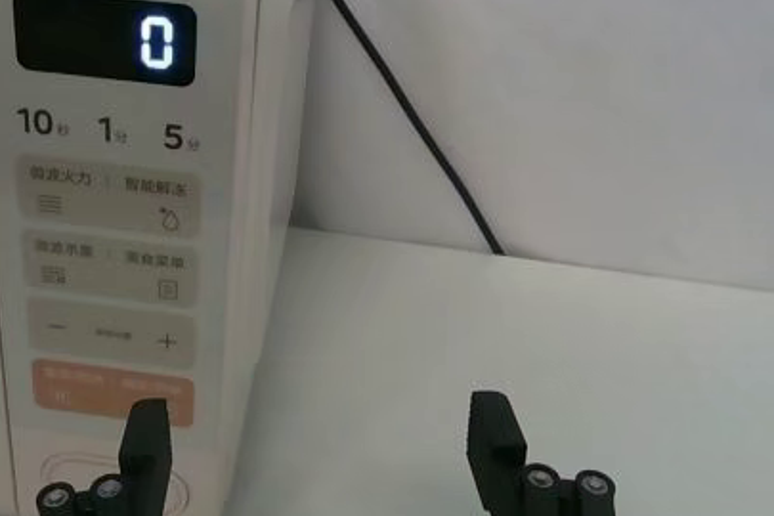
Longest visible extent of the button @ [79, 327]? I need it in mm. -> Approximately 59 mm.
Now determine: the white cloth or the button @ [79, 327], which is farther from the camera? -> My answer is the white cloth.
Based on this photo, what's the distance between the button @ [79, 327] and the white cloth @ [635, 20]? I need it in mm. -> They're about 393 mm apart.
